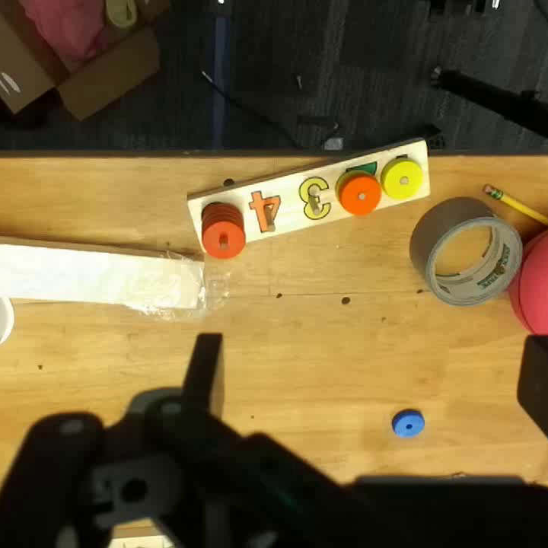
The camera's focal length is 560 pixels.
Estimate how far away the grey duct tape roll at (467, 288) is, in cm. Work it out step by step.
Real size ~ 10.8 cm
Opposite edges: (422, 218), (506, 287)
Size in the image = sqrt((506 - 422)**2 + (287 - 218)**2) = 109 px
Depth = focal length * real size / size in the image = 560 * 10.8 / 109 = 55.5 cm
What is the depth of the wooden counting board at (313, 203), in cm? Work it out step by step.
Real size ~ 5.3 cm
Opposite edges: (305, 168), (318, 224)
Size in the image = sqrt((318 - 305)**2 + (224 - 168)**2) = 57 px
Depth = focal length * real size / size in the image = 560 * 5.3 / 57 = 52.1 cm
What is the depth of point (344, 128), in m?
1.443
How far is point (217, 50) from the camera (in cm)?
131.6
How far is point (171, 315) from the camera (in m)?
0.561
